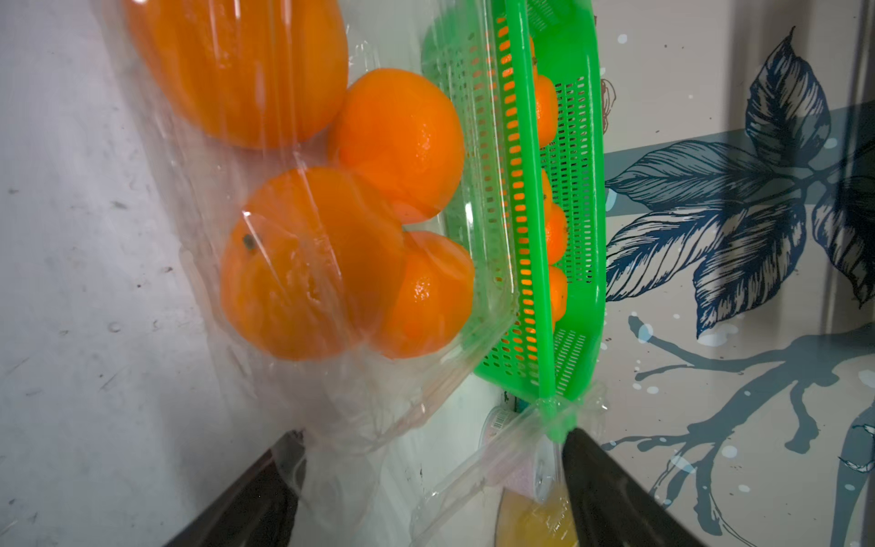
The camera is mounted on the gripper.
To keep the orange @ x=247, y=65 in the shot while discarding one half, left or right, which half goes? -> right
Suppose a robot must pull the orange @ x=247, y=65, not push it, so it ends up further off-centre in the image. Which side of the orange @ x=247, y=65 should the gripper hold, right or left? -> left
